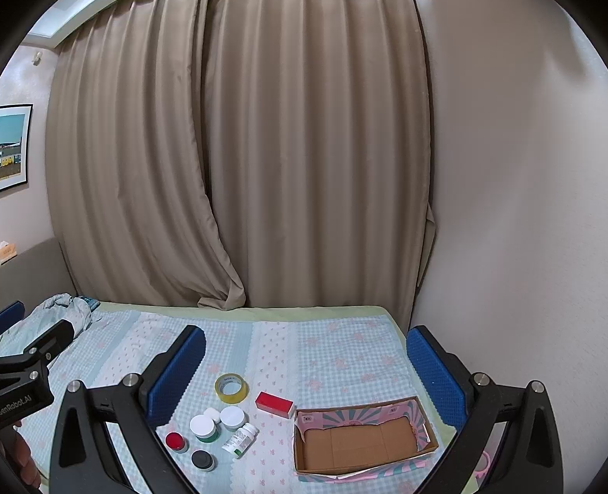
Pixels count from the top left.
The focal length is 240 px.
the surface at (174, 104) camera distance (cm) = 66.9
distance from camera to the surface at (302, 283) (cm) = 107.6
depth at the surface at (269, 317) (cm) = 97.6
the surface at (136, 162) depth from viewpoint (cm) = 76.2
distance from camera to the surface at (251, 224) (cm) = 94.8
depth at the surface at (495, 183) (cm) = 59.0
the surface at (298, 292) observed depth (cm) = 109.6
